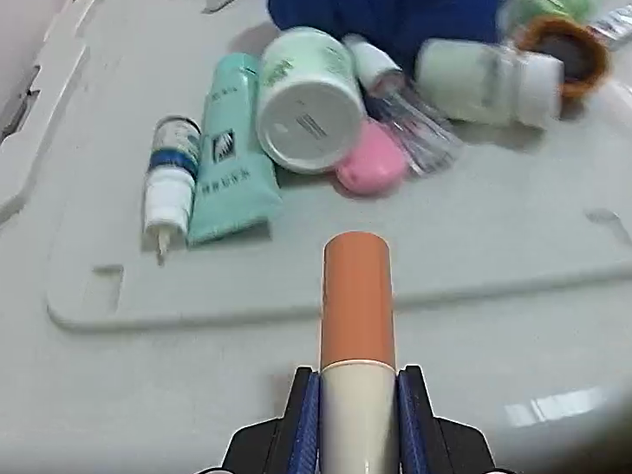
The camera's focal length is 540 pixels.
> Would the mint squeeze tube at (232, 163) take up more of the picture if it were relocated to the slim cylindrical tube at (357, 388)'s position?
A) no
B) yes
B) yes
> Towing the slim cylindrical tube at (357, 388) and the white jar away from the lens together, is the white jar the trailing one?
A) yes
B) no
B) no
> Going to the slim cylindrical tube at (357, 388) after the mint squeeze tube at (232, 163), would the gripper head left or right?
A) left
B) right
B) right
> Scanning this photo from bottom to top, which of the slim cylindrical tube at (357, 388) or the white jar do you reach last?
A) the white jar
B) the slim cylindrical tube
A) the white jar
